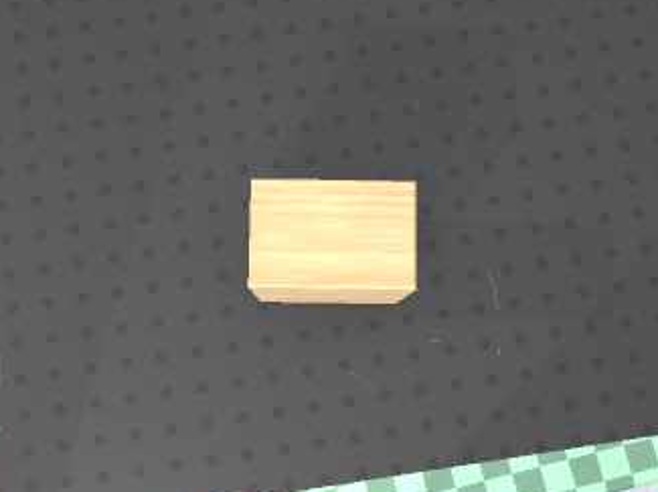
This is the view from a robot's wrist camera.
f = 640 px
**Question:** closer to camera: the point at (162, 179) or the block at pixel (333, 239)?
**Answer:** block at pixel (333, 239)

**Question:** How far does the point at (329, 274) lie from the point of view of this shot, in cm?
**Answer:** 28.4

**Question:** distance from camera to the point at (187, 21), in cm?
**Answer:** 38.4

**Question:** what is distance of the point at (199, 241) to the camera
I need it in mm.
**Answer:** 361

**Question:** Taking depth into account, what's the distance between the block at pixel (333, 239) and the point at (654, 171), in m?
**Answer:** 0.208

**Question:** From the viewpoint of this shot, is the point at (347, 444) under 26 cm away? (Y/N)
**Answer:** N.

